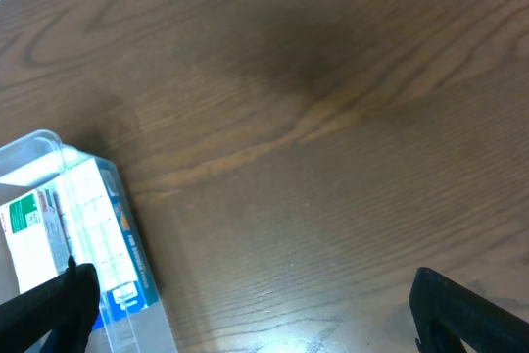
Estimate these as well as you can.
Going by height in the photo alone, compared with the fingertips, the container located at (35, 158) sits higher.
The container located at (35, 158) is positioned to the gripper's left.
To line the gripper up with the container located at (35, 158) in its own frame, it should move 20.9 centimetres left and 3.9 centimetres down.
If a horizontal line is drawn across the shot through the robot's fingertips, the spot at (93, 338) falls below it.
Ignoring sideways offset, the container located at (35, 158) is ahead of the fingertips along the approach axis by 20.6 centimetres.
